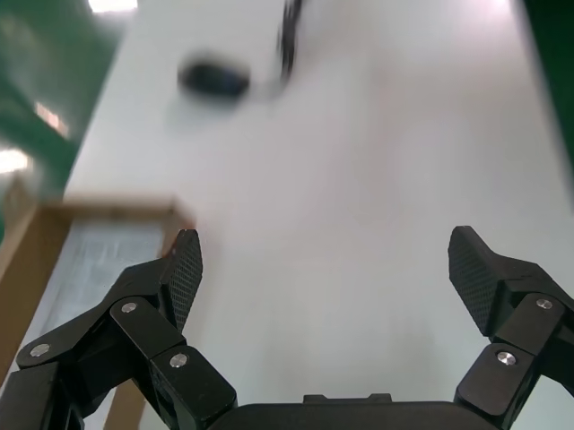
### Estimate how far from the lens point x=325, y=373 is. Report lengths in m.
About 0.371 meters.

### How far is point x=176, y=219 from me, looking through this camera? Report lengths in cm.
About 45.9 centimeters.

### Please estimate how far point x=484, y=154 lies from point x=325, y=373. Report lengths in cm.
About 30.9 centimeters.

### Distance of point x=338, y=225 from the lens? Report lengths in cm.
About 43.9 centimeters.

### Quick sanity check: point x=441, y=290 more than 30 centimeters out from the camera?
Yes.

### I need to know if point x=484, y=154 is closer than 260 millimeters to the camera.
No.

